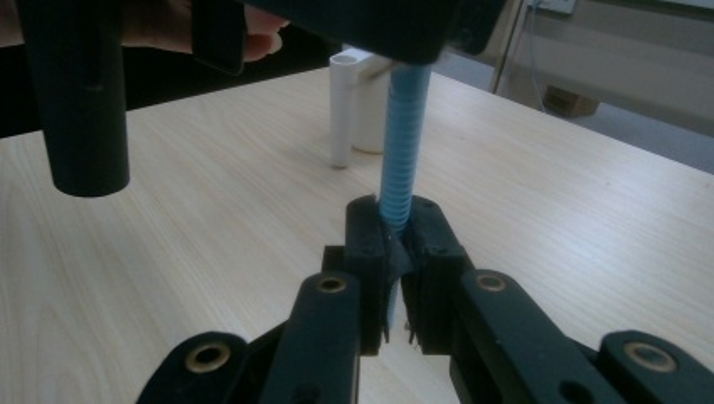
- Is pixel (398, 388) nearer to the camera than pixel (544, 202), or the other way round? Reply in plain English.
- It's pixel (398, 388).
- distance from camera to pixel (679, 330)? [centimeters] Reply in plain English.
- Roughly 22cm from the viewpoint.
- Please give distance of the white mug @ (357, 100) from pixel (398, 388). [centimeters] Reply in plain English.
- Close to 23cm.
- What's the depth of pixel (226, 263) in this frame? [centimeters] Reply in plain English.
- I'd say 24cm.
- Am I right that the white mug @ (357, 100) is closer to the camera than pixel (684, 100), or not?
- Yes.
- If I'm looking through this camera, how far away is pixel (507, 74)? [centimeters] Reply in plain English.
- It's roughly 154cm from the lens.
- distance pixel (544, 202) and pixel (226, 263)
[centimeters] Reply in plain English.
- Roughly 27cm.
